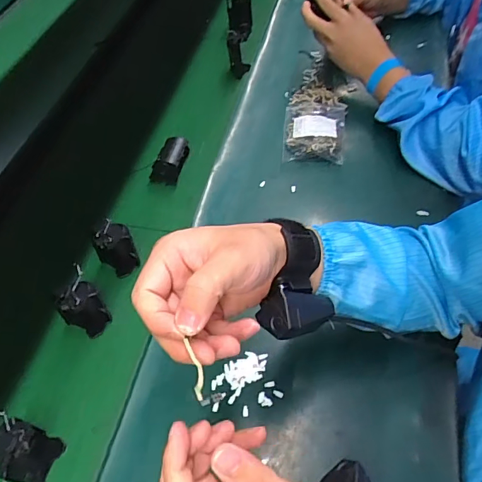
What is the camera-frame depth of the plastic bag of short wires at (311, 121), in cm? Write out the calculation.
Edge pixels: (317, 87), (317, 160)
True size across the line of sight ≈ 12.1 cm
Size in the image = 160 − 87 = 73 px
Focal length ≈ 430 px
Depth = focal length × true size / size in the image = 430 × 12.1 / 73 = 71.3 cm
